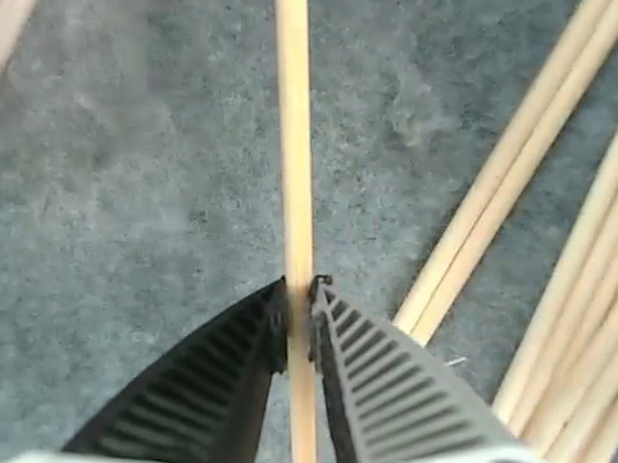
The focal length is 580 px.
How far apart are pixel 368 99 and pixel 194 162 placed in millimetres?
50

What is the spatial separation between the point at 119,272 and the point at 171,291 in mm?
16

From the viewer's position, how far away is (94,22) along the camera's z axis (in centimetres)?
15.3

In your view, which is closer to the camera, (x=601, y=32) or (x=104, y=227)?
(x=601, y=32)

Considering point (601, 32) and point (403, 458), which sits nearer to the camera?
point (403, 458)

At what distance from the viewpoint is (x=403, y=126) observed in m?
0.148

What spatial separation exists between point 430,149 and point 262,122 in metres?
0.045

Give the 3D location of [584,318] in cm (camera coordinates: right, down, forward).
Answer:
(7.1, 2.2, 15.0)

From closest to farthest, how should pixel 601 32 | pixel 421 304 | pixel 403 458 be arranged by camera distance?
pixel 403 458, pixel 601 32, pixel 421 304

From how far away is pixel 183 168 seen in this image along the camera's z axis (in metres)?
0.159

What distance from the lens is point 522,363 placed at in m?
0.154

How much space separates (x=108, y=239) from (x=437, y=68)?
0.102 m

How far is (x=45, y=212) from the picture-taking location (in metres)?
0.167

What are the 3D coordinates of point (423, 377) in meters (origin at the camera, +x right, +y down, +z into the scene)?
(0.019, 0.024, 0.096)

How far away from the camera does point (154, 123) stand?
6.18 inches

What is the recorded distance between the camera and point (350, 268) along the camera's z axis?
0.159 m

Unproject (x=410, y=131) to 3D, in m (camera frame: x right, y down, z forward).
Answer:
(0.026, -0.026, 0.148)

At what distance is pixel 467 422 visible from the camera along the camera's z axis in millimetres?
86

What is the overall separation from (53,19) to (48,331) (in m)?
0.090

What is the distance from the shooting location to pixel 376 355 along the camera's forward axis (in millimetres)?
103

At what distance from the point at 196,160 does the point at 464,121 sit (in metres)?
0.072

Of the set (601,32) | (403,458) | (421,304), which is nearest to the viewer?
(403,458)

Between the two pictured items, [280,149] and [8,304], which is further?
[8,304]
